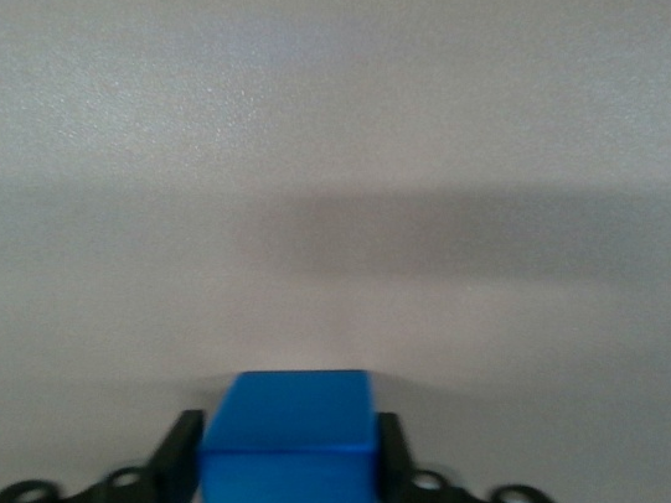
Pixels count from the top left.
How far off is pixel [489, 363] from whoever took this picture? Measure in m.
I'd say 0.17m.
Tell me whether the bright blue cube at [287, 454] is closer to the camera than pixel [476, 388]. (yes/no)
Yes
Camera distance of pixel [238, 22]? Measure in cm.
I'd say 15cm.
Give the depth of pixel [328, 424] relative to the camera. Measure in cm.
That's 13cm.
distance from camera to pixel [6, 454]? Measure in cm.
Estimated at 18cm.
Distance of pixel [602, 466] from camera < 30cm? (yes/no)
Yes
